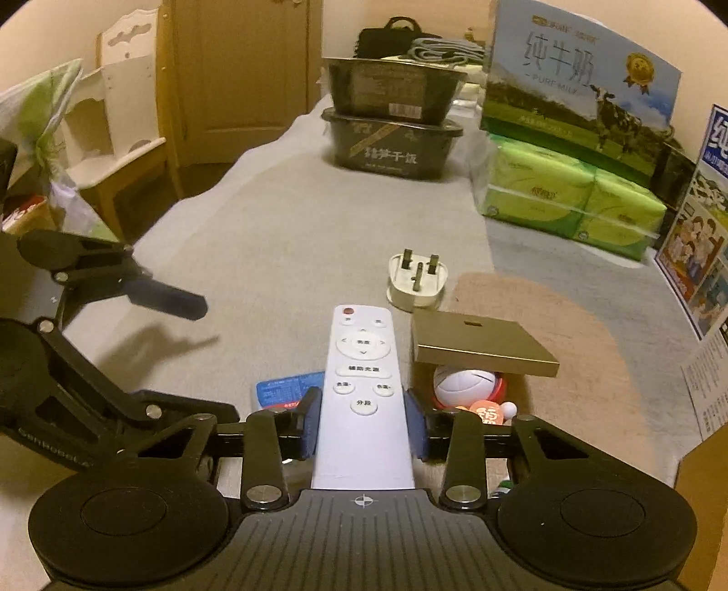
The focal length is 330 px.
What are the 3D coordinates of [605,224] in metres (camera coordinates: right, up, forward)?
(0.307, 0.114, 0.338)

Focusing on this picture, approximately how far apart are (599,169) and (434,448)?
1.439 feet

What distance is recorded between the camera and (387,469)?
0.102 meters

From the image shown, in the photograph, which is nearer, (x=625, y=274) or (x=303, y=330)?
(x=303, y=330)

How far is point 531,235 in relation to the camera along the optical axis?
0.363 meters

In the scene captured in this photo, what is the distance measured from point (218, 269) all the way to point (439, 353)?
21.1 centimetres

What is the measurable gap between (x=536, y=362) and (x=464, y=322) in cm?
6.7

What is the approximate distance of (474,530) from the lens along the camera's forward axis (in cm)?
4.7

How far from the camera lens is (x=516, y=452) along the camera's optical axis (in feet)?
0.247

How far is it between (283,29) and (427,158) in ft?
4.589

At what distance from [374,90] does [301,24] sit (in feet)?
4.265

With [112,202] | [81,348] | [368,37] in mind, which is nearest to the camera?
[81,348]

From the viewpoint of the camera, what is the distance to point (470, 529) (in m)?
0.048

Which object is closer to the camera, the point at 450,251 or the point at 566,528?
the point at 566,528

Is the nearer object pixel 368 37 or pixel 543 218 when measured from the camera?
pixel 543 218

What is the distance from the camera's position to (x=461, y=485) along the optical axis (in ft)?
0.197

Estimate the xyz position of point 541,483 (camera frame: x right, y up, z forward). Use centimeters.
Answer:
(3.6, -3.4, 5.5)

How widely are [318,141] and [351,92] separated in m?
0.187

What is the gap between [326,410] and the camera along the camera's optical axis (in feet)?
0.412

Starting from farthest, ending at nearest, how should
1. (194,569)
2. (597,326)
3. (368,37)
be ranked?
(368,37)
(597,326)
(194,569)

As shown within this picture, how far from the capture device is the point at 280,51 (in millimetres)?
1226

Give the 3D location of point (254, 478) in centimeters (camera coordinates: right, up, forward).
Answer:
(-2.2, -3.4, 6.2)

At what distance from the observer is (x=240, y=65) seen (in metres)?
1.300
